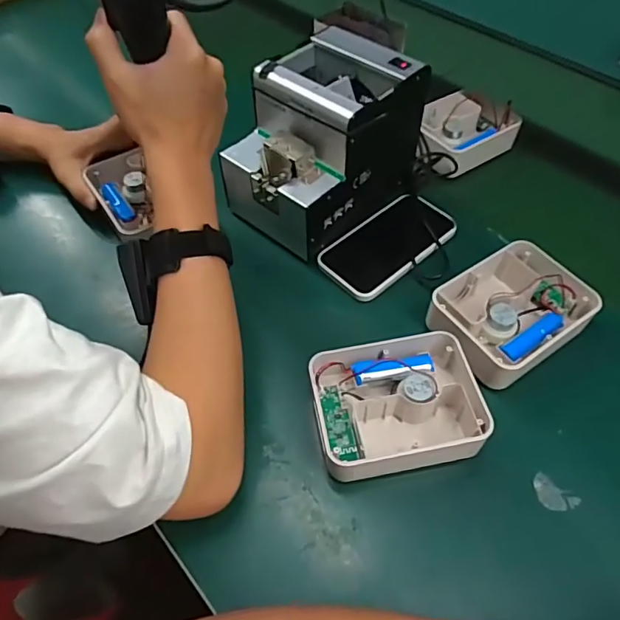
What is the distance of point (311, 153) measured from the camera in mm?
486

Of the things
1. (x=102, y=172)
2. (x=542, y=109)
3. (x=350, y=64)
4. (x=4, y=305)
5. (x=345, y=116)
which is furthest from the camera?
(x=542, y=109)

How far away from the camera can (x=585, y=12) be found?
101.3cm

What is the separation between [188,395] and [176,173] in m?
0.18

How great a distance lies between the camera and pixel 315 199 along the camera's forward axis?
0.47 metres

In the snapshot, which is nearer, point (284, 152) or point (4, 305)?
point (4, 305)

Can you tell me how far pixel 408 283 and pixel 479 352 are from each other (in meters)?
0.11

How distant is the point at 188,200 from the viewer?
389mm

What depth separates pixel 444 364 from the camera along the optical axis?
43.9 cm

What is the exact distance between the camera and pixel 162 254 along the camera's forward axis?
1.243ft

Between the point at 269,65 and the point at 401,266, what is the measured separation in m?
0.23

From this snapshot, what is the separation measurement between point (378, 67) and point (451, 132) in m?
0.18

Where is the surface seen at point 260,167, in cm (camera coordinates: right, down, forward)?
(-4.9, -14.1, 49.3)

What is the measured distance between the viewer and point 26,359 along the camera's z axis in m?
0.27

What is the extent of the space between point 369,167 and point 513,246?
0.16 metres

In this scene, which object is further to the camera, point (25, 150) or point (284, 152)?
point (25, 150)

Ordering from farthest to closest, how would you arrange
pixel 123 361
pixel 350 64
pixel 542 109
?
pixel 542 109
pixel 350 64
pixel 123 361

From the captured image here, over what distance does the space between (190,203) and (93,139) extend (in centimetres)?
24.5

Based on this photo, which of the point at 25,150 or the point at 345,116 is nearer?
the point at 345,116

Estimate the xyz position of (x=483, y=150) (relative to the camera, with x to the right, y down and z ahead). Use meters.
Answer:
(0.213, -0.196, 0.614)

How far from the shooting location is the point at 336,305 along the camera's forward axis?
0.50m

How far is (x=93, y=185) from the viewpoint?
0.55 meters

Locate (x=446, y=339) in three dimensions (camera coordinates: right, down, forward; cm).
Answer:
(11.5, 2.5, 42.2)
